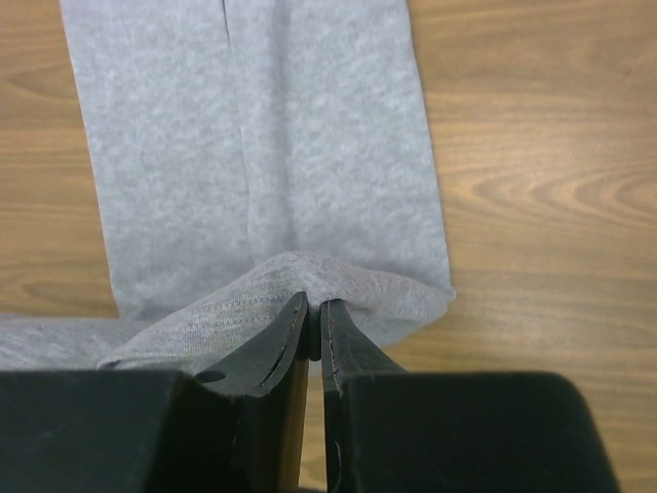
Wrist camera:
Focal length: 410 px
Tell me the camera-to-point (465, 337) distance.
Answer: 22.5 cm
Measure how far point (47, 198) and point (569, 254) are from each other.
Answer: 31.7 cm
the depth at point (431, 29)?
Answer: 21.5 cm
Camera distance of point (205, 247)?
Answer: 24.5 cm
